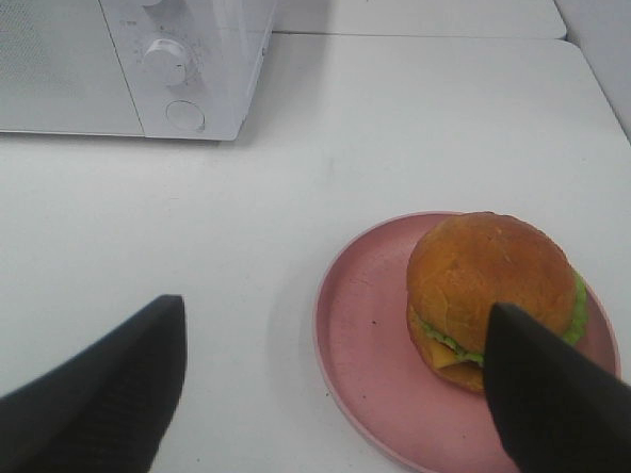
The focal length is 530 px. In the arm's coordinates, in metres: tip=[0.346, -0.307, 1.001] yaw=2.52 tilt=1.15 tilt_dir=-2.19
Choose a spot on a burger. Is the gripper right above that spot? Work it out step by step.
Burger: pixel (490, 280)
Where the gripper would land: below the picture
Offset right in the picture ≈ 0.087 m
Offset up in the picture ≈ 0.116 m
Picture right, in the arm's axes = (cos(yaw), sin(yaw)) = (cos(2.52), sin(2.52)) = (-0.813, 0.582)
Picture up, in the arm's axes = (-sin(yaw), cos(yaw)) = (-0.582, -0.813)
Move = offset right × picture right + offset up × picture up = 0.087 × (-0.813, 0.582) + 0.116 × (-0.582, -0.813) = (-0.138, -0.044) m
Goal = tip + move = (0.346, -0.307) + (-0.138, -0.044) = (0.208, -0.351) m
Length of the move = √((-0.138)² + (-0.044)²) = 0.145 m
Lined up (within 0.02 m)? 0.145 ≥ 0.02, so no
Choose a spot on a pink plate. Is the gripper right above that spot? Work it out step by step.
Pink plate: pixel (362, 345)
Where the gripper would land: below the picture
Offset right in the picture ≈ 0.020 m
Offset up in the picture ≈ 0.132 m
Picture right, in the arm's axes = (cos(yaw), sin(yaw)) = (cos(2.52), sin(2.52)) = (-0.813, 0.582)
Picture up, in the arm's axes = (-sin(yaw), cos(yaw)) = (-0.582, -0.813)
Move = offset right × picture right + offset up × picture up = 0.020 × (-0.813, 0.582) + 0.132 × (-0.582, -0.813) = (-0.093, -0.096) m
Goal = tip + move = (0.346, -0.307) + (-0.093, -0.096) = (0.253, -0.403) m
Length of the move = √((-0.093)² + (-0.096)²) = 0.134 m
Lined up (within 0.02 m)? 0.134 ≥ 0.02, so no
